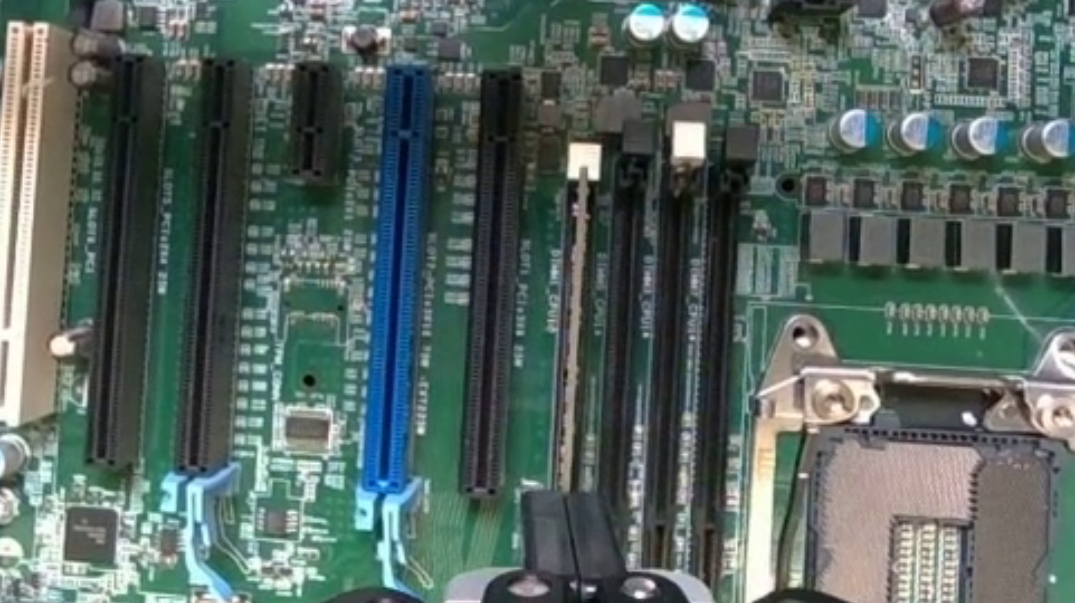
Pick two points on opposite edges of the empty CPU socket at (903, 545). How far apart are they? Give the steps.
True size ≈ 5.1 cm
Endpoints: (807, 538), (1052, 557)
Size in pixels = √((1052 - 807)² + (557 - 538)²) = 246 px
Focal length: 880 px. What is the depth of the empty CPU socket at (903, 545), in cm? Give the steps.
Depth = focal length × true size / size in pixels = 880 × 5.1 / 246 = 18.2 cm
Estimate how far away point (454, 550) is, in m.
0.19
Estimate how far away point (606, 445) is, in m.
0.19
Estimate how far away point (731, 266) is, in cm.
18.6
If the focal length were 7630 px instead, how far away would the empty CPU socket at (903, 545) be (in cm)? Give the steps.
Depth = focal length × true size / size in pixels = 7630 × 5.1 / 246 = 158.2 cm
